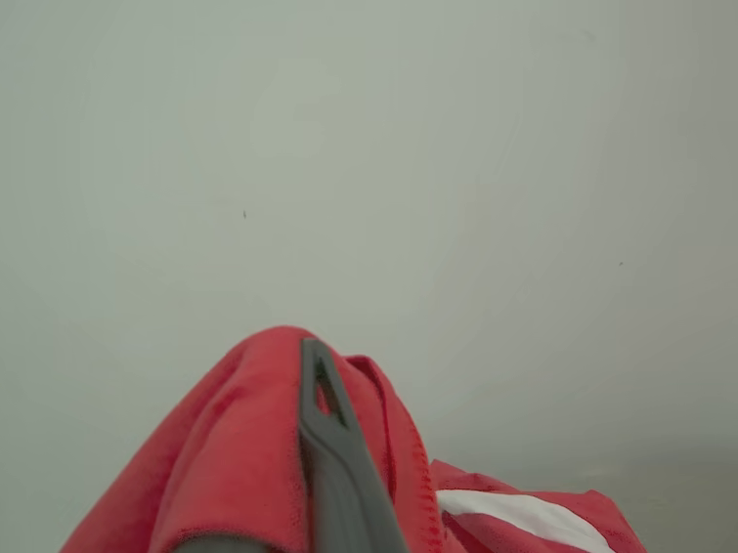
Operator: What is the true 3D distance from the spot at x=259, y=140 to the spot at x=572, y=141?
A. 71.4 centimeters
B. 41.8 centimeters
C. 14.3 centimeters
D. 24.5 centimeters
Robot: B
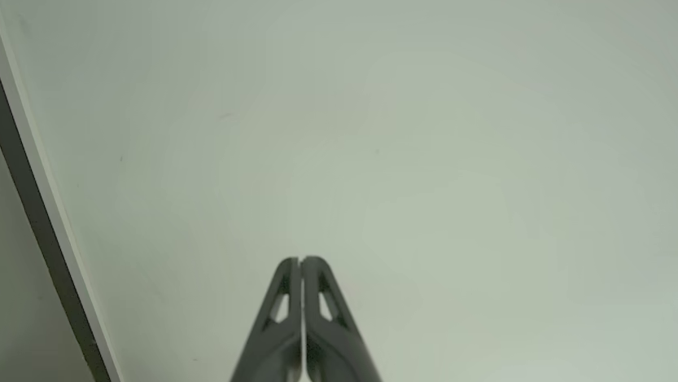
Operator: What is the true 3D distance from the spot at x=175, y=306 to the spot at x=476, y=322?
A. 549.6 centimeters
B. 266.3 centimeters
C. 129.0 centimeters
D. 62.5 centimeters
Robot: D
